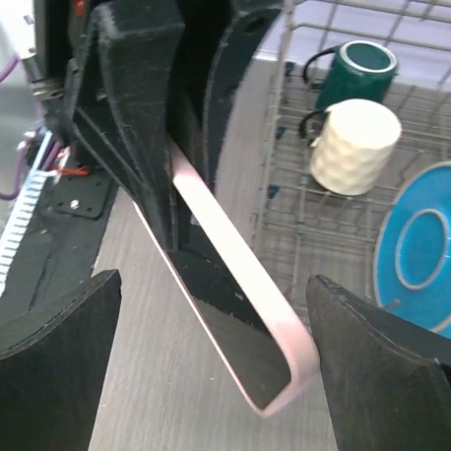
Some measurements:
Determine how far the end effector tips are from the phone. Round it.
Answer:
Estimated at 3 centimetres.
